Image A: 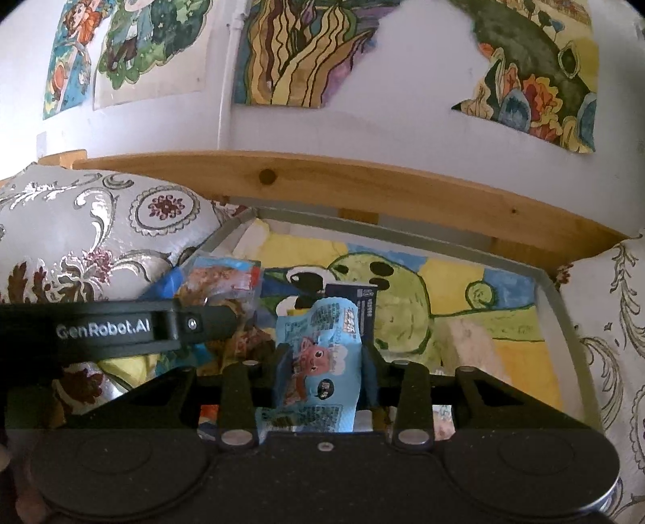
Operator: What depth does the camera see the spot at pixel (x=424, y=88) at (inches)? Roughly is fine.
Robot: 12
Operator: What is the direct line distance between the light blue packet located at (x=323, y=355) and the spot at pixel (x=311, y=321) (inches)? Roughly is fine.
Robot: 1
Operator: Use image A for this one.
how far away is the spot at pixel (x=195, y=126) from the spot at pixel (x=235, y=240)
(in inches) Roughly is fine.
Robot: 8
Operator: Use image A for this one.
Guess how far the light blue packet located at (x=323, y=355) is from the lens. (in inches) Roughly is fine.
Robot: 5
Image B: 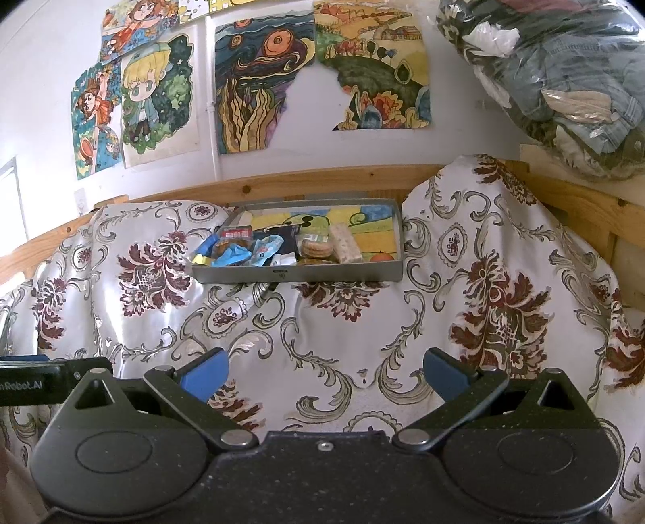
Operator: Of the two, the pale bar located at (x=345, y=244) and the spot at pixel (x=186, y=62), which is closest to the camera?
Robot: pale bar located at (x=345, y=244)
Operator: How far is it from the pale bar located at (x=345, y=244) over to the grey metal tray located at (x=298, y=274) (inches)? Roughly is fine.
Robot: 4
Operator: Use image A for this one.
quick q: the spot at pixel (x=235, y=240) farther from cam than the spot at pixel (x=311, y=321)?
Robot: yes
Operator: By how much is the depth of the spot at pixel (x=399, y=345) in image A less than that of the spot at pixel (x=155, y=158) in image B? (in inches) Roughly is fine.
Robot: 18
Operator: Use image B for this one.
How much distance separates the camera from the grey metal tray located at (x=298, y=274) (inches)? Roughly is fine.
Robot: 18
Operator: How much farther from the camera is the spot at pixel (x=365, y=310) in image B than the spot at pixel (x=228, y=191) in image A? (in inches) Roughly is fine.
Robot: 3
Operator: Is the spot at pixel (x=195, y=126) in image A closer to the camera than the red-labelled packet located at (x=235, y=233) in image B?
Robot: yes
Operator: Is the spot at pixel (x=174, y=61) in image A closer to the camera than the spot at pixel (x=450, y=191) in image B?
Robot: yes
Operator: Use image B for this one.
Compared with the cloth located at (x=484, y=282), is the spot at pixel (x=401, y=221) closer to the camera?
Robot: no
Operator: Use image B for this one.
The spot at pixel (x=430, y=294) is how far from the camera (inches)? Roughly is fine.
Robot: 16
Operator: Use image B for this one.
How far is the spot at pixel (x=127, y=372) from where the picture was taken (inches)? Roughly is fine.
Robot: 14
